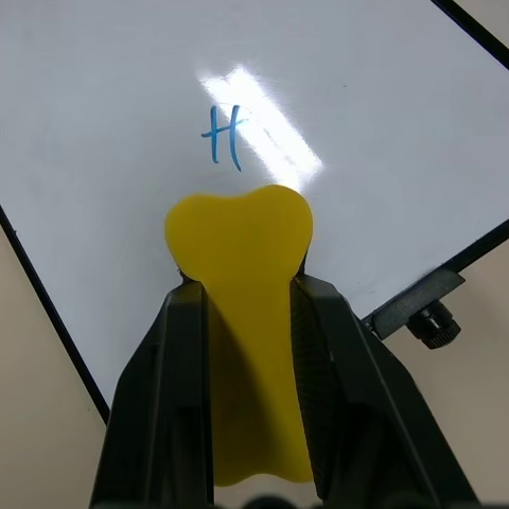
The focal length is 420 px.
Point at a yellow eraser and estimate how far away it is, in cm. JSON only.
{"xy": [243, 255], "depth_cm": 9.6}
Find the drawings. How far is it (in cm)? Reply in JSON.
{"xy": [223, 137], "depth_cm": 15.5}
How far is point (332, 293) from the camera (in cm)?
8.3
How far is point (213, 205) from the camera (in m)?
0.097
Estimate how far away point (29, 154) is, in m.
0.187
